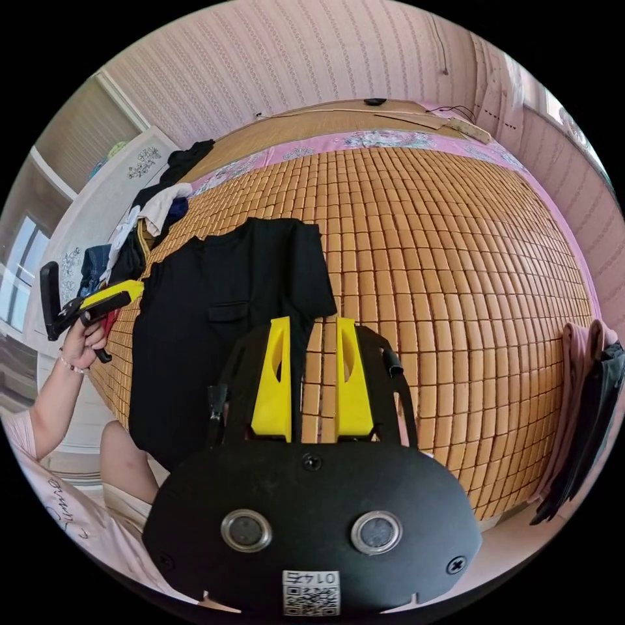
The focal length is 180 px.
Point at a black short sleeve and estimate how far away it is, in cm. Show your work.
Location: (309, 285)
Endpoints: (288, 274), (326, 266)
Apparent size = sqrt((326 - 288)**2 + (274 - 266)**2) = 39 px
Actual size ~ 5.8 cm
Depth = focal length * actual size / apparent size = 180 * 5.8 / 39 = 26.8 cm
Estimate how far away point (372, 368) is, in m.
0.08
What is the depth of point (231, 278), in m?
0.31
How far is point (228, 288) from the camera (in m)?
0.31
